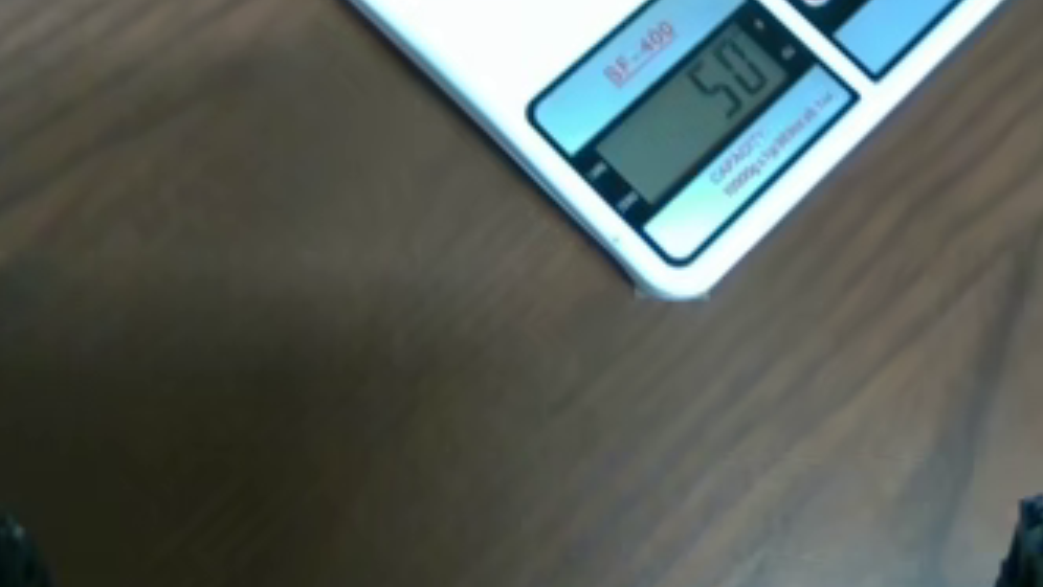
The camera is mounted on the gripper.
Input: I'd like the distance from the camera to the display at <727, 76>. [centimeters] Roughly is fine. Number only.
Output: 26
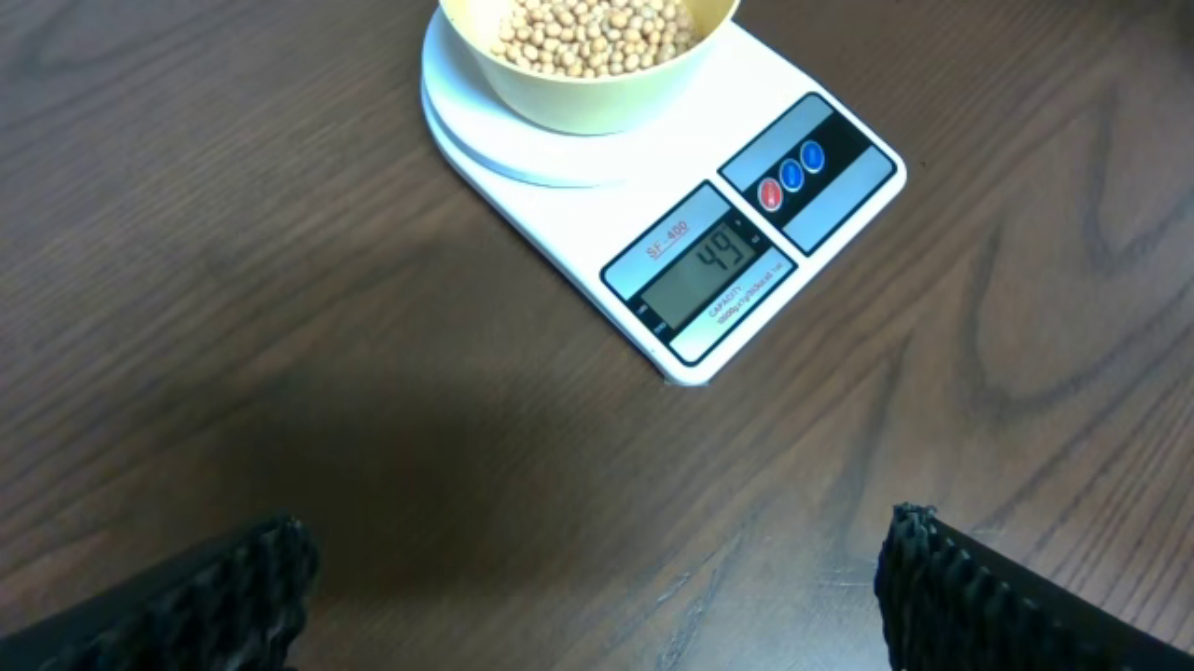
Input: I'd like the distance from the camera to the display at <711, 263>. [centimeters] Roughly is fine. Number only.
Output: 25
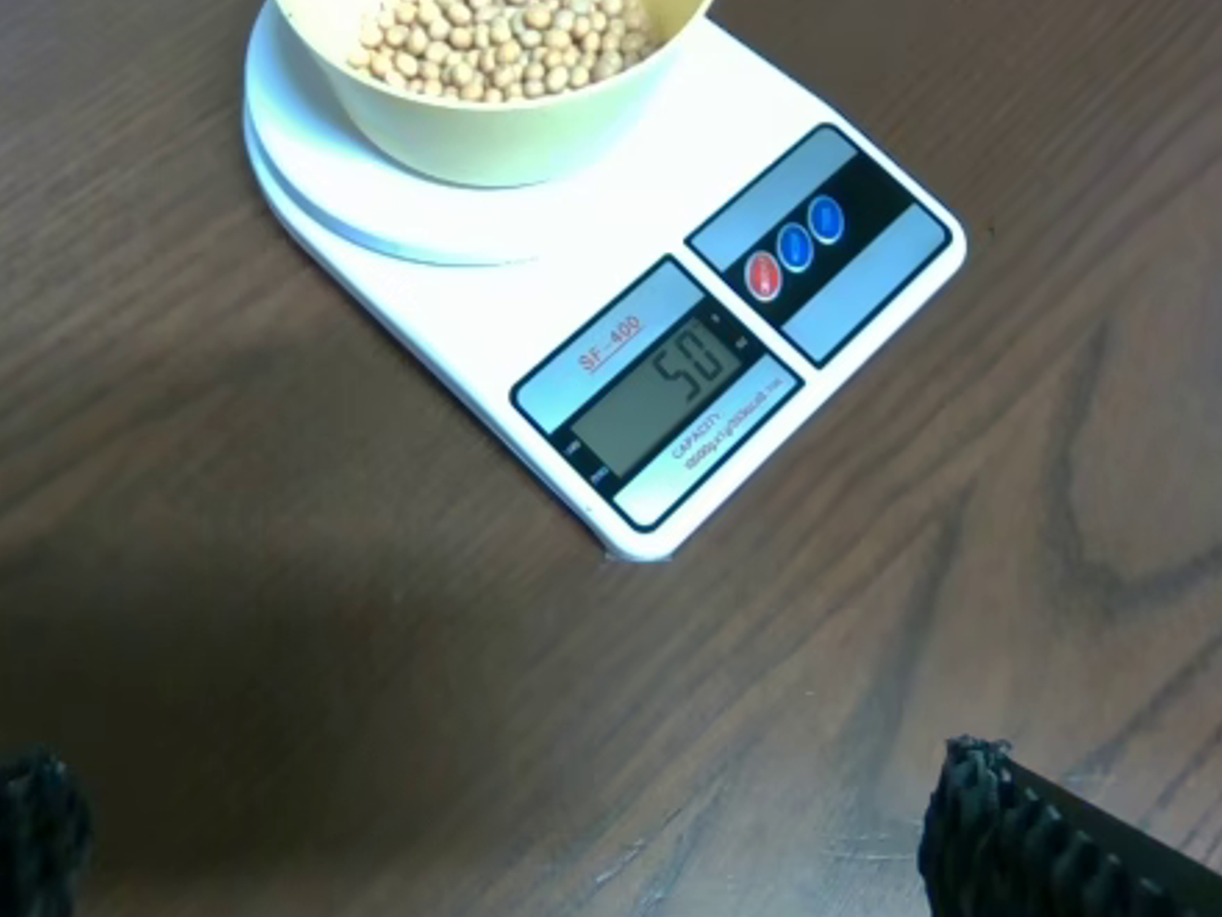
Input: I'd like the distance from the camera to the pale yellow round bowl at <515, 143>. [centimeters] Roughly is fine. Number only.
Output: 22
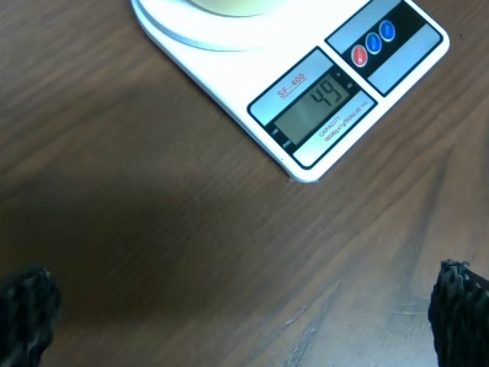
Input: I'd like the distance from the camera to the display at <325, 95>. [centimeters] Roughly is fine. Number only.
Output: 25
